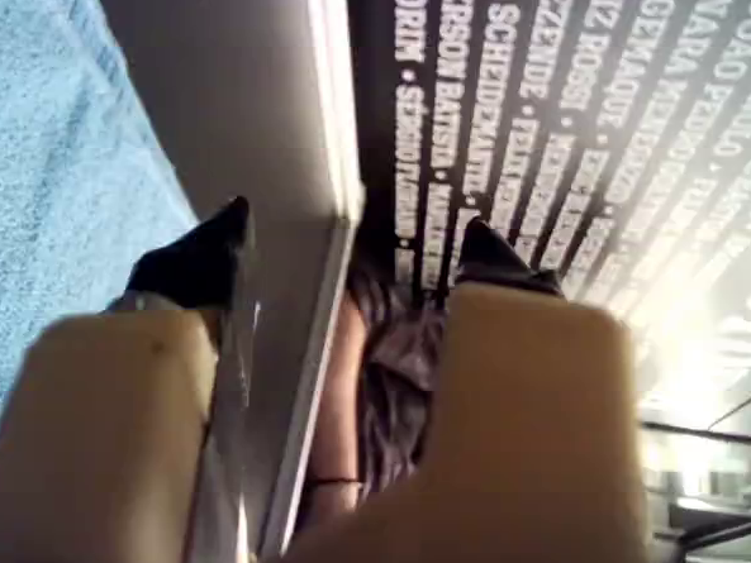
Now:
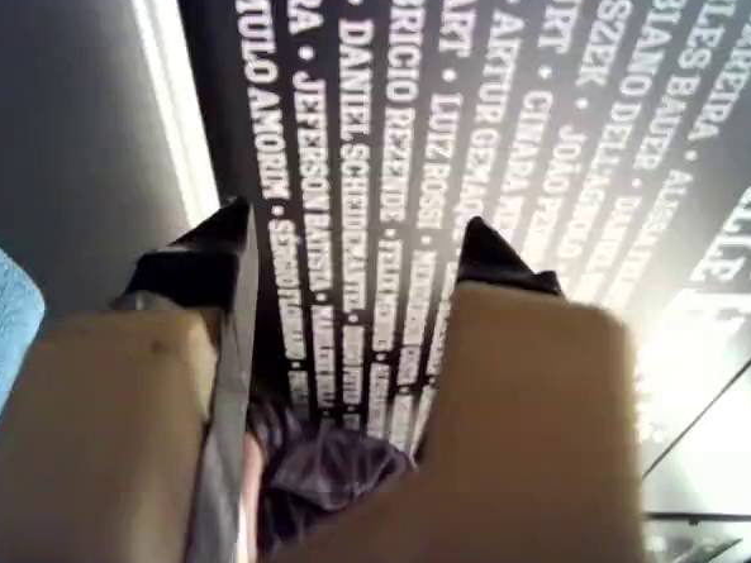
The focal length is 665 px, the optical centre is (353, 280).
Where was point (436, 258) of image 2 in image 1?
[573, 144]
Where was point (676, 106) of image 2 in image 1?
out of view
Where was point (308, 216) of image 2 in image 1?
[440, 85]
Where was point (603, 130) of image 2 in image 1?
out of view
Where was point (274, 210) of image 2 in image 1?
[404, 75]
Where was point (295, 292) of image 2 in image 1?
[414, 167]
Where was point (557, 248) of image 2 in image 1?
[715, 144]
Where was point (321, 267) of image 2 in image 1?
[445, 143]
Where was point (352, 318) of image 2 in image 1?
[470, 200]
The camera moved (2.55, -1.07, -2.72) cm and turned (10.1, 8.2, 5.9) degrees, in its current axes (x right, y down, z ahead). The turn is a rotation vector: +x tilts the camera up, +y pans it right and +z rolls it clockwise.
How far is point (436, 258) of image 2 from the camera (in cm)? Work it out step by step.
In image 1: (573, 144)
Lens distortion: small
Without the rotation = (573, 144) rotated by (-10.1, -8.2, -5.9) degrees = (460, 250)
Disparity in x = 460 − 436 = 24 px
Pixels from centre = 460 − 353 = 107 px
Depth = (focal length × move right − pixels from centre × move ahead) ÷ disparity = (665 × 2.55 − 107 × (-2.72)) ÷ 24 = (1695.75 − (-291.04)) ÷ 24 = 1986.79 ÷ 24 = 82.8 cm
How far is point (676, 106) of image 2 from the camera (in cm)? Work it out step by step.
In image 1: out of view, so can't triangulate
Depth ≈ 64.4 cm
